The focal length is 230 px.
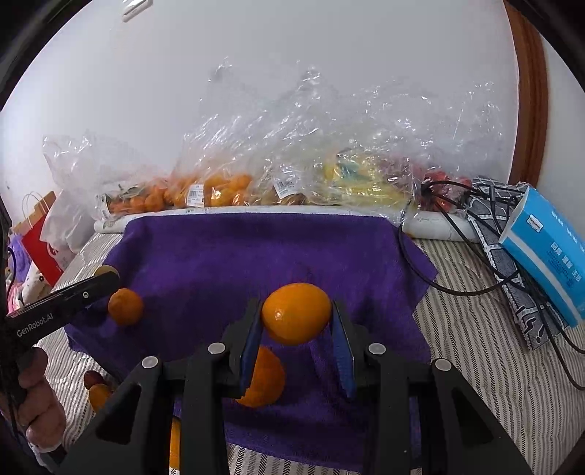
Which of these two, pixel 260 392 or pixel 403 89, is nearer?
pixel 260 392

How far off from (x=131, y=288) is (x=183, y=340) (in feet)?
0.401

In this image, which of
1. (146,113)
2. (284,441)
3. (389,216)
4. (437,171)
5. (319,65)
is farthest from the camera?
(146,113)

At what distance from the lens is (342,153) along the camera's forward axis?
0.270 m

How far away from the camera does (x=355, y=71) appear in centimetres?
26.9

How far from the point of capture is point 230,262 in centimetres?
23.9

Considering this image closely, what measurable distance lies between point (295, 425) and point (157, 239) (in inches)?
11.07

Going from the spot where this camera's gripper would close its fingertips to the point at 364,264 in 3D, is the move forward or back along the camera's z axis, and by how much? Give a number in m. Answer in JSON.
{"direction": "forward", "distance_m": 0.076}

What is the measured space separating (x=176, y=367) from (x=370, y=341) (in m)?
0.077

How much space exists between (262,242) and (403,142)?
8.18 inches

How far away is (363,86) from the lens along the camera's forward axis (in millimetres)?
284

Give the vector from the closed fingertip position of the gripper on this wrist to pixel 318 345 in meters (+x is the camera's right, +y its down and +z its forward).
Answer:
(0.015, 0.035, 0.026)

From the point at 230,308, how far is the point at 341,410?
0.128 m

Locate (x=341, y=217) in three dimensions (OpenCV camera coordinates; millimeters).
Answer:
(45, -32, 227)

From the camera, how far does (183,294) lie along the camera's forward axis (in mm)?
209

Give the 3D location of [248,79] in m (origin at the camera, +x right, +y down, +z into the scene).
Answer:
(-0.082, -0.284, 0.293)

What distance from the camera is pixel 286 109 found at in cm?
29.0

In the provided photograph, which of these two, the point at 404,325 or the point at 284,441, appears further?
the point at 404,325

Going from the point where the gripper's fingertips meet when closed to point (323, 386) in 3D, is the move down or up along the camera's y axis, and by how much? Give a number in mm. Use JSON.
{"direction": "down", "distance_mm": 56}

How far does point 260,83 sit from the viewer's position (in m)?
0.294

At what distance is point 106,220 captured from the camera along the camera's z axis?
1.052 feet

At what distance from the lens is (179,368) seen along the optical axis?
2.63 inches

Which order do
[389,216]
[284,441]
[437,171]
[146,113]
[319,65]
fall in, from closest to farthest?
[284,441] → [389,216] → [437,171] → [319,65] → [146,113]

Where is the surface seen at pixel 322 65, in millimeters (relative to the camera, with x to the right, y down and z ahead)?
(40, -292, 269)

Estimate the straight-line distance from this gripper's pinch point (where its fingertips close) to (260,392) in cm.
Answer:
5.4

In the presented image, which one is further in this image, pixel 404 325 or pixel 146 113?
pixel 146 113

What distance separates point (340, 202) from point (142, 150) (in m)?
0.381
